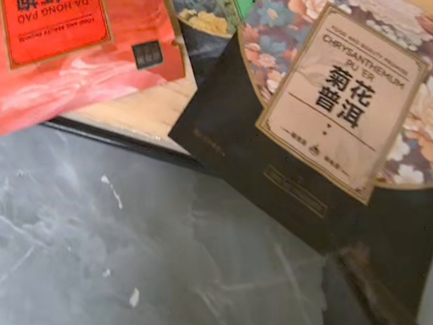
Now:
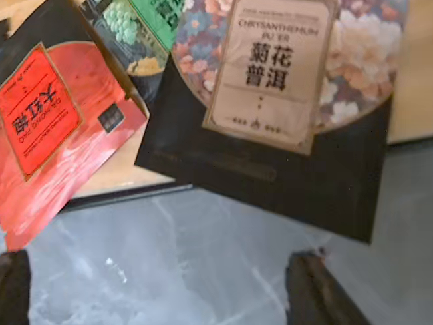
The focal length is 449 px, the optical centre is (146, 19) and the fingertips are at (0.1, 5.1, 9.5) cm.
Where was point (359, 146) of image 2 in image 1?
[417, 220]
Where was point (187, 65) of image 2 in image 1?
[253, 53]
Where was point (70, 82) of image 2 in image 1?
out of view
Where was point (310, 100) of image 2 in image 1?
[379, 151]
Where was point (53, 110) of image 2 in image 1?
[75, 8]
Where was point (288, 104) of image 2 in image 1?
[355, 144]
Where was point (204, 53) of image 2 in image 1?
[275, 50]
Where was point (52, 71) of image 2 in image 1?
out of view
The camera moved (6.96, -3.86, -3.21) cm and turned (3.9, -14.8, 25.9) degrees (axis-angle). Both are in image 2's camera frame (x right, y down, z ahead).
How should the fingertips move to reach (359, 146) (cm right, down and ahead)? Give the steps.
In image 1: (417, 220)
Lens distortion: small
Without the rotation = (417, 220) rotated by (-3.9, 14.8, -25.9) degrees = (714, 103)
Shift in x = 714 - 359 = 355 px
Pixels from centre = 714 - 146 = 568 px
Depth = (focal length * move right - pixels from centre * move ahead) / shift = (449 * 6.96 - 568 * (-3.21)) / 355 = (3125.04 - (-1823.28)) / 355 = 4948.32 / 355 = 13.9 cm
Right of the camera: about 6.6 cm
Down from the camera: about 3.7 cm
From the fingertips = (right, down, depth) - fingertips = (6.6, 3.7, 13.9) - (0.1, 5.1, 9.5) = (6.5, -1.4, 4.4) cm
If I closed now, would that point be between the fingertips? no
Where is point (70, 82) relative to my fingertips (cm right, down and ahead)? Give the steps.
In image 1: out of view, so can't triangulate
Depth by eye: about 20.3 cm
Right of the camera: about -3.4 cm
Down from the camera: about 2.7 cm
From the fingertips = (right, down, depth) - fingertips = (-3.4, 2.7, 20.3) - (0.1, 5.1, 9.5) = (-3.5, -2.4, 10.8) cm
If I closed now, would that point be between the fingertips? no
